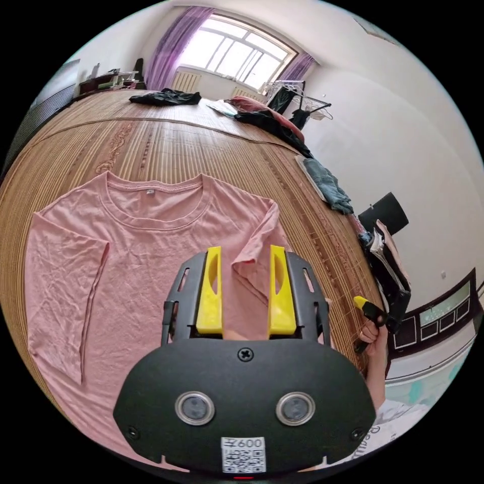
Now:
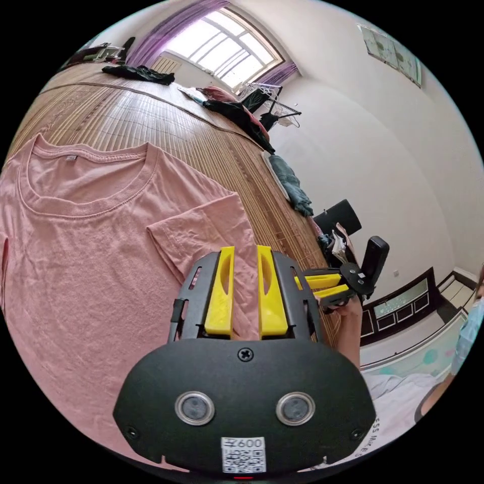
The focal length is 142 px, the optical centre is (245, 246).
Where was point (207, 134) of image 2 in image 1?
[244, 150]
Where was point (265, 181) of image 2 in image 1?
[300, 186]
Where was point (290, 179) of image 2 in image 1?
[325, 180]
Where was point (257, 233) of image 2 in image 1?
[293, 236]
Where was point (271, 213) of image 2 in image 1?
[305, 215]
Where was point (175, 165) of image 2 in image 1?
[224, 188]
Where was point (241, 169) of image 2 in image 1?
[277, 178]
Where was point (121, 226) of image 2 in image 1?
[196, 234]
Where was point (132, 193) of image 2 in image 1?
[200, 213]
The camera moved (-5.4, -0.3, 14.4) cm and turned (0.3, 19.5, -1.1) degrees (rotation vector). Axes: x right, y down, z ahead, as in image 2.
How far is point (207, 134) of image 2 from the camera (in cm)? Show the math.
In image 1: (244, 150)
Lens distortion: too large to triangulate
Depth by eye ≈ 63.6 cm
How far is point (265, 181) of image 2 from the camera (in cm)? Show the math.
In image 1: (300, 186)
Lens distortion: too large to triangulate
Depth by eye ≈ 80.9 cm
